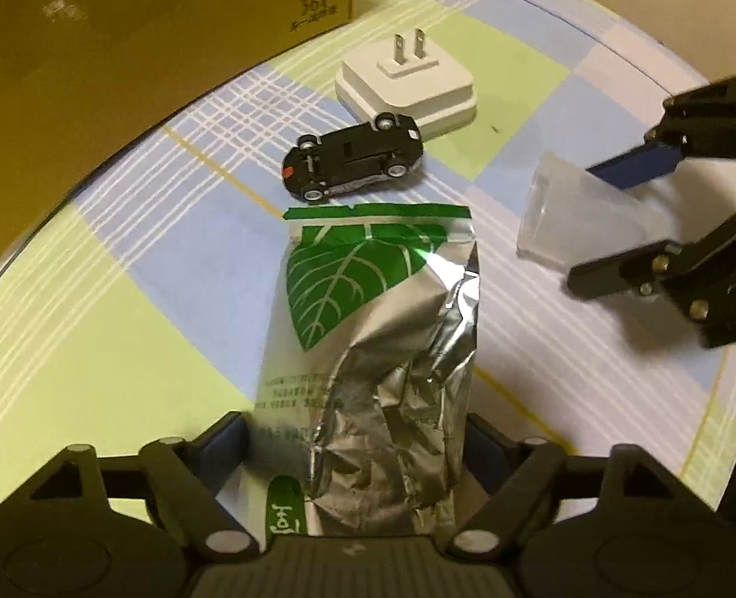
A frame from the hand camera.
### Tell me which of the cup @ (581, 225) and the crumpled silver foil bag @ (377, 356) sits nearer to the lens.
crumpled silver foil bag

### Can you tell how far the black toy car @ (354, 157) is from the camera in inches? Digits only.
7.2

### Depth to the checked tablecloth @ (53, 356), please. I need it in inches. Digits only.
6.5

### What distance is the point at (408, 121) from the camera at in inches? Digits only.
7.2

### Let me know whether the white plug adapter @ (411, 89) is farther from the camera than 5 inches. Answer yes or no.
yes

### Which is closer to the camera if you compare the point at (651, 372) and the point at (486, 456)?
point at (486, 456)

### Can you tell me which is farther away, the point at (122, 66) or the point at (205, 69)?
point at (205, 69)

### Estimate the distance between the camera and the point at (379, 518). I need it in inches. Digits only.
4.3

